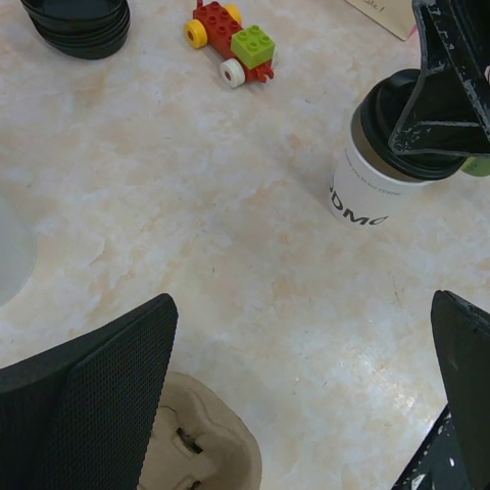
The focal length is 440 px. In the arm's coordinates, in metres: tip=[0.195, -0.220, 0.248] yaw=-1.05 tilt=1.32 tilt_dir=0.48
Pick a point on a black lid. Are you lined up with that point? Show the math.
Black lid: at (427, 167)
Where the gripper would land if lowered vertically: (247, 392)
Gap right in the picture ≈ 0.109 m
Gap up in the picture ≈ 0.140 m
Picture right, in the arm's axes = (cos(yaw), sin(yaw)) = (cos(-1.05), sin(-1.05)) = (0.498, -0.867)
Picture up, in the arm's axes = (-sin(yaw), cos(yaw)) = (0.867, 0.498)
Move = gap right × picture right + gap up × picture up = 0.109 × (0.498, -0.867) + 0.140 × (0.867, 0.498) = (0.176, -0.025) m
Goal = tip + move = (0.195, -0.220) + (0.176, -0.025) = (0.371, -0.245) m
Length of the move = √(0.176² + (-0.025)²) = 0.178 m
Lined up (within 0.02 m)? 0.178 ≥ 0.02, so no
